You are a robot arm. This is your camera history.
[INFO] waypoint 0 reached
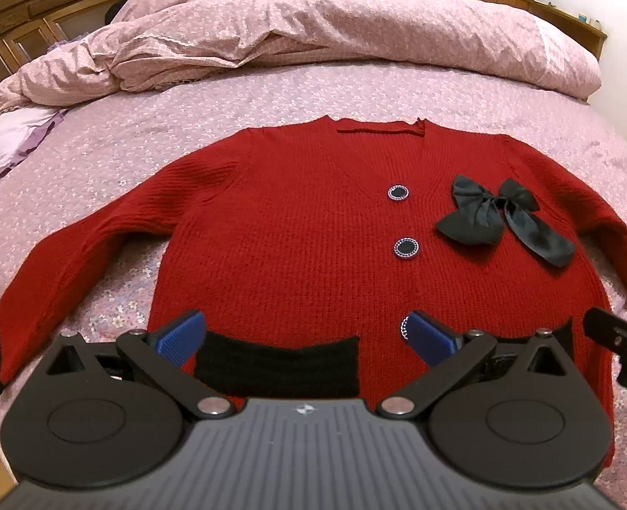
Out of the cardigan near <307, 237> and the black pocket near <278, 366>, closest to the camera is the black pocket.
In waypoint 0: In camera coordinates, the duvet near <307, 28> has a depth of 0.522 m.
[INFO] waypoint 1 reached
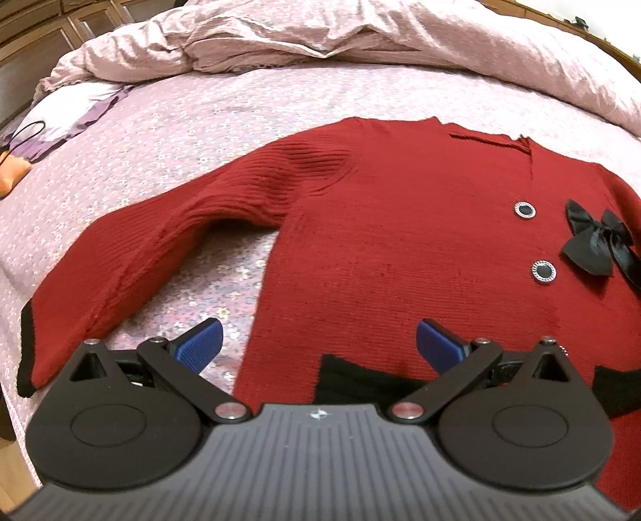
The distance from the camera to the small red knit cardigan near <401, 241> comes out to 0.214 m.
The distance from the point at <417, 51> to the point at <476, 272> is 0.533 m.
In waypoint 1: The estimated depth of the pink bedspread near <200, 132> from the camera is 0.358 m.
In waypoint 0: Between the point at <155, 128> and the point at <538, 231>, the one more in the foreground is the point at <538, 231>.
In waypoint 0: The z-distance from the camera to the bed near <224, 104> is 0.485 m.
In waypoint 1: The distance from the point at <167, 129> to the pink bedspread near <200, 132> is 0.076 m.
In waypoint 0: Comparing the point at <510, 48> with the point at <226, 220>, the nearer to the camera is the point at <226, 220>.
